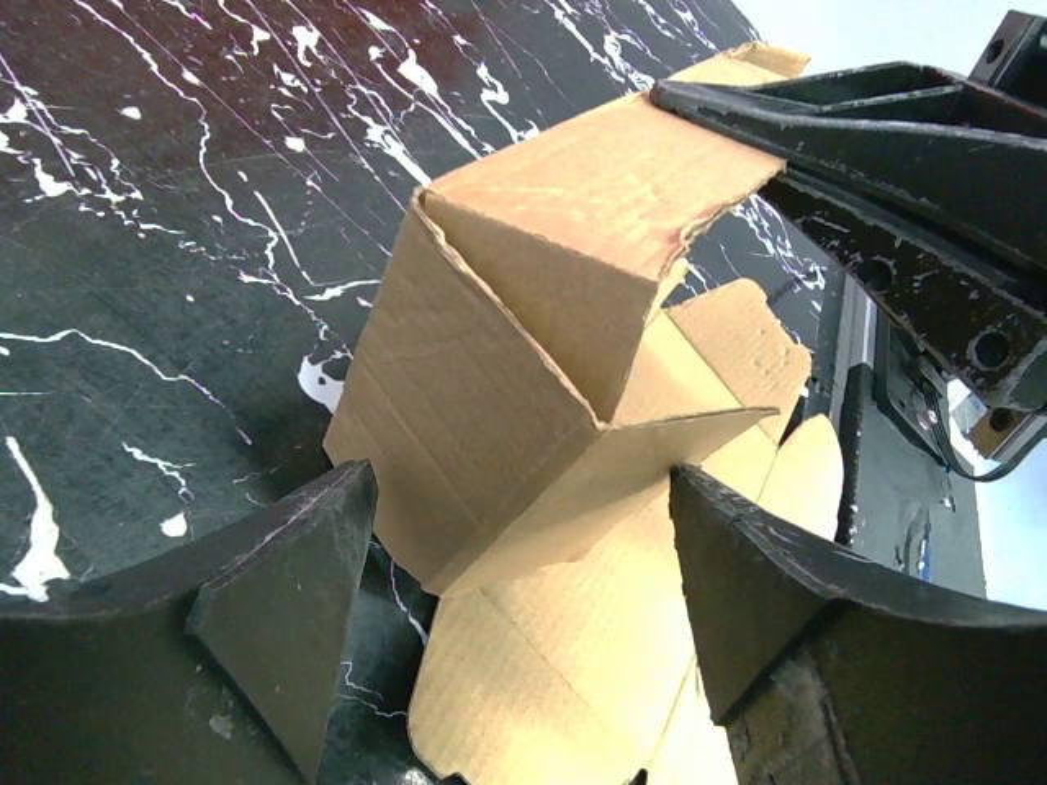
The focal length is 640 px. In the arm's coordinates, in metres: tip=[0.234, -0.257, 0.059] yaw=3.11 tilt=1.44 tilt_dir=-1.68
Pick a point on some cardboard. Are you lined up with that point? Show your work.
Cardboard: pixel (517, 424)
Where the gripper would land, going straight down: (423, 540)
Gap right in the picture ~ -0.020 m, ignoring height (the point only appears right of the landing spot because of the viewpoint)
Gap up in the picture ~ -0.006 m, ignoring height (the point only appears above the landing spot because of the viewpoint)
Picture right, in the arm's axes = (cos(yaw), sin(yaw)) = (cos(3.11), sin(3.11)) = (-1.000, 0.032)
Picture up, in the arm's axes = (-sin(yaw), cos(yaw)) = (-0.032, -1.000)
Move = gap right * picture right + gap up * picture up = -0.020 * (-1.000, 0.032) + (-0.006) * (-0.032, -1.000) = (0.020, 0.005) m
New position = tip + move = (0.234, -0.257) + (0.020, 0.005) = (0.254, -0.252) m
Length of the move = sqrt(0.020**2 + 0.005**2) = 0.021 m
Lined up (within 0.02 m)? 0.021 >= 0.02, so no
